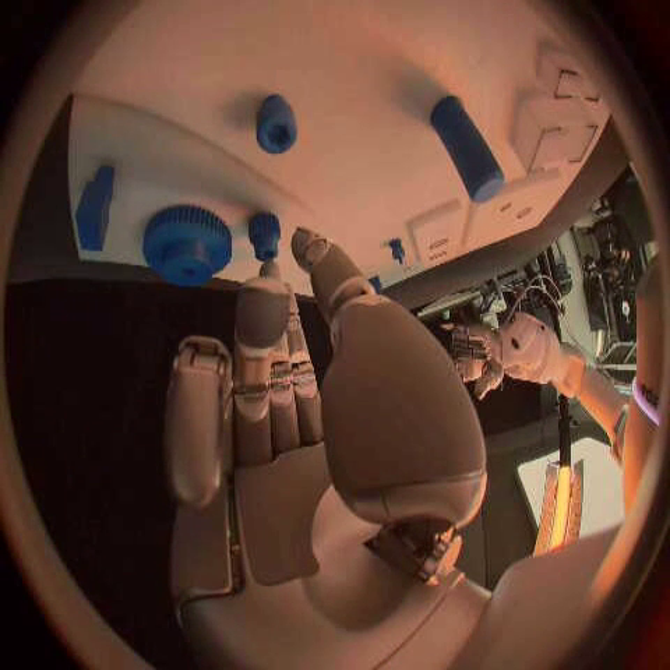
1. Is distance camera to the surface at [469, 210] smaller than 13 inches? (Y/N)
Y
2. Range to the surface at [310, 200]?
about 4.1 inches
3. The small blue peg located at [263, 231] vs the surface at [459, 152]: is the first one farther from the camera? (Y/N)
Y
